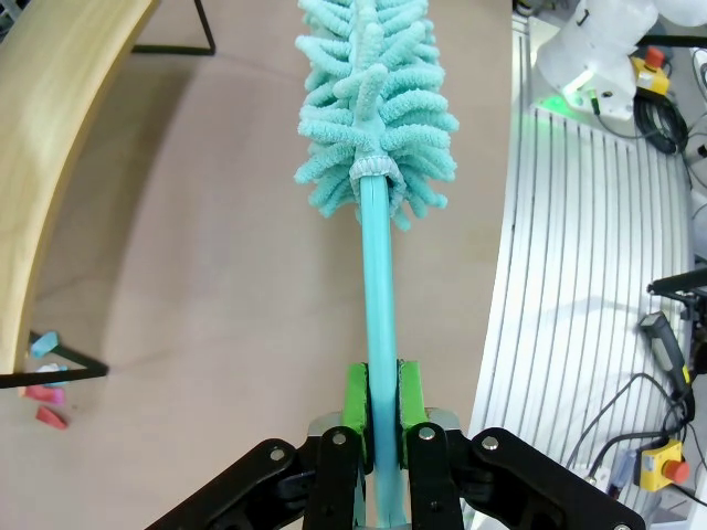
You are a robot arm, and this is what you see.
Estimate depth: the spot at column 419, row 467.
0.092 metres
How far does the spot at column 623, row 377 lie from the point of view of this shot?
0.559 metres
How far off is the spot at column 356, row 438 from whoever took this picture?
0.106 metres
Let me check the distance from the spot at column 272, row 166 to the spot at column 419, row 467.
0.383 metres
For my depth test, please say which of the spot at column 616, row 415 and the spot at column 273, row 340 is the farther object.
the spot at column 616, row 415
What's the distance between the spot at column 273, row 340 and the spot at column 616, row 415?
0.567 metres
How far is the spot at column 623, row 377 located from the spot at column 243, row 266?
0.614 metres
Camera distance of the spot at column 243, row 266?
0.401 metres
